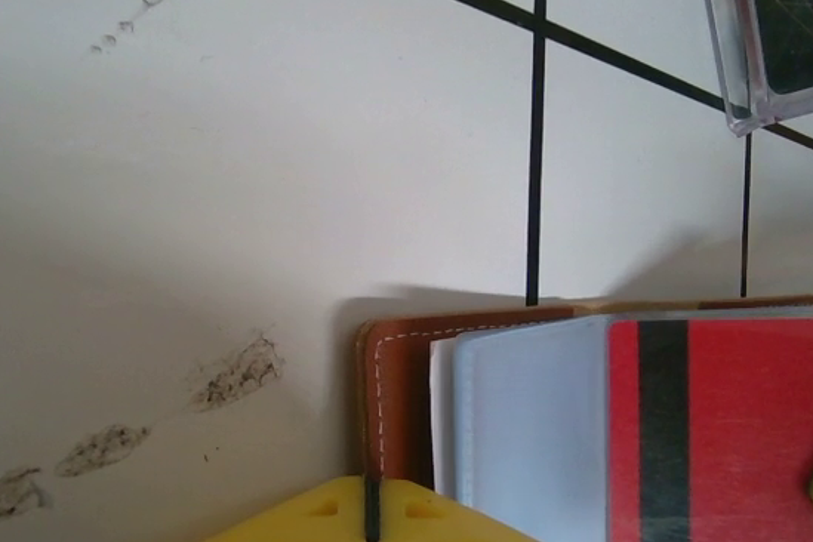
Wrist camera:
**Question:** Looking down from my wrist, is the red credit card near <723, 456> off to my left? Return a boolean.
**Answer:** false

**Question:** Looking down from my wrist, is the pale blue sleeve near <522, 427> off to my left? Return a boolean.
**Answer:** false

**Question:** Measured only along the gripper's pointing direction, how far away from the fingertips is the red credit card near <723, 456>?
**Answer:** 3.1 centimetres

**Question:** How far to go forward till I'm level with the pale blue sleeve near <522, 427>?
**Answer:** 2.3 centimetres

